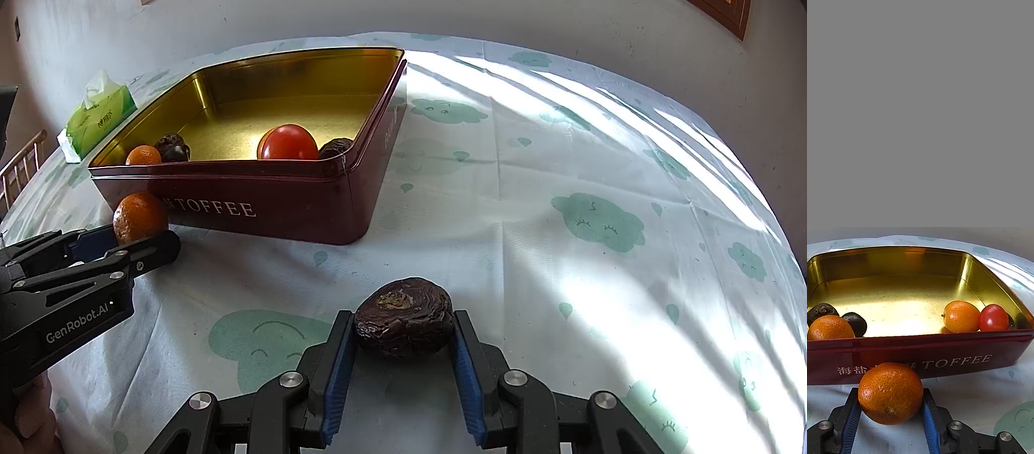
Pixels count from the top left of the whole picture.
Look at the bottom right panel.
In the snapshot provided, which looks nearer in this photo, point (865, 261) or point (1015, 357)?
point (1015, 357)

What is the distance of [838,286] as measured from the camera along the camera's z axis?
21.7 cm

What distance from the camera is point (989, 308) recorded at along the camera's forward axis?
142 millimetres

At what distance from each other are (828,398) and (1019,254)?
2.786 ft

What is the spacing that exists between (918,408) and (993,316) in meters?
0.10

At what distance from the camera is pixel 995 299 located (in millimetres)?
201

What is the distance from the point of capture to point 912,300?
0.696ft

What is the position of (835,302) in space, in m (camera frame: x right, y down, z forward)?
(-0.105, -0.049, 0.192)

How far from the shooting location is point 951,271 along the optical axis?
0.26 meters

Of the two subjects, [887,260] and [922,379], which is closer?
[922,379]

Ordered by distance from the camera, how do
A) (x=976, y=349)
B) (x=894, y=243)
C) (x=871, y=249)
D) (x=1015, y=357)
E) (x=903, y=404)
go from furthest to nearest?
(x=894, y=243)
(x=871, y=249)
(x=1015, y=357)
(x=976, y=349)
(x=903, y=404)

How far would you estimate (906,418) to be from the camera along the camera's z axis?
98 millimetres

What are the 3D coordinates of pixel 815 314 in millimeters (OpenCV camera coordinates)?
(-102, -27, 145)

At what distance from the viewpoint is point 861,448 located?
0.308ft

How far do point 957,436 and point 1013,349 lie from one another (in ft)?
0.33

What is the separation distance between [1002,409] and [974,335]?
0.242 ft

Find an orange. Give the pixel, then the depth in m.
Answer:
[890,392], 0.091 m

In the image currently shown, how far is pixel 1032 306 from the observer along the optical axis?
265mm
